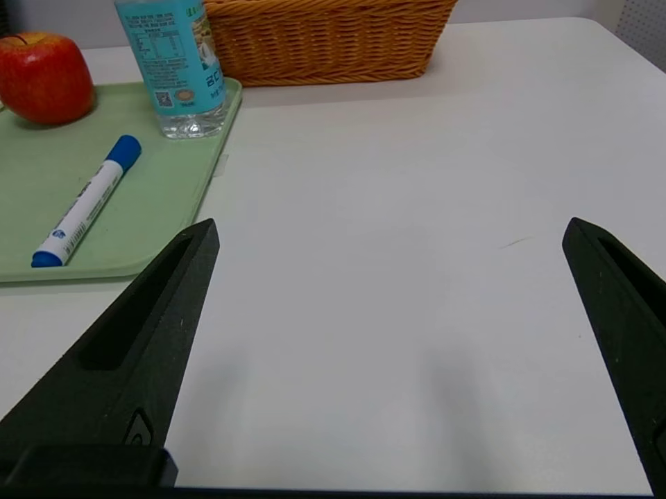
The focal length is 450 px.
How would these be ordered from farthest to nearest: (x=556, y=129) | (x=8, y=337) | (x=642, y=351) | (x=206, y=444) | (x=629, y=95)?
(x=629, y=95) → (x=556, y=129) → (x=8, y=337) → (x=206, y=444) → (x=642, y=351)

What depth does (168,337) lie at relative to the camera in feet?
0.30

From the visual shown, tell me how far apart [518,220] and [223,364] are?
0.19m

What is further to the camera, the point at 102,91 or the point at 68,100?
the point at 102,91

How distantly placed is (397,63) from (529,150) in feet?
0.57

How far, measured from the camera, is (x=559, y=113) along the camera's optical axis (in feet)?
1.24

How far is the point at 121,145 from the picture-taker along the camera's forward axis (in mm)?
347

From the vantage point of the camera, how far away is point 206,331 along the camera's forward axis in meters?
0.22

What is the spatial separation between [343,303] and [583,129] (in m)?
0.26

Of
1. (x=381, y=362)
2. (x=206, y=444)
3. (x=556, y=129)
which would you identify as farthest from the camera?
(x=556, y=129)

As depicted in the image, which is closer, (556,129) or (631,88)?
(556,129)

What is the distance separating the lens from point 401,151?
0.34 metres

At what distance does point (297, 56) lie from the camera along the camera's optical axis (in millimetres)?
433

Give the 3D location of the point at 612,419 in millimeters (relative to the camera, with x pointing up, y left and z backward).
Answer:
(-67, -110, -171)

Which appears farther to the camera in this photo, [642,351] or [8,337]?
[8,337]

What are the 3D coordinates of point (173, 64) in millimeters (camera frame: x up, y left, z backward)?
(137, 117, -338)

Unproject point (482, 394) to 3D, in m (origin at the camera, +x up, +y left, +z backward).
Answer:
(-0.061, -0.063, -0.186)

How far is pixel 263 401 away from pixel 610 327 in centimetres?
13.9

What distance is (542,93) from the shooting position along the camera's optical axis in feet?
1.35

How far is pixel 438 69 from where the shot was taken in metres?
0.47

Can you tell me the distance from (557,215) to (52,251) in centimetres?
29.9

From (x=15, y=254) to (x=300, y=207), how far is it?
0.571 ft

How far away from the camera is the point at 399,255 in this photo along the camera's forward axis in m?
0.26
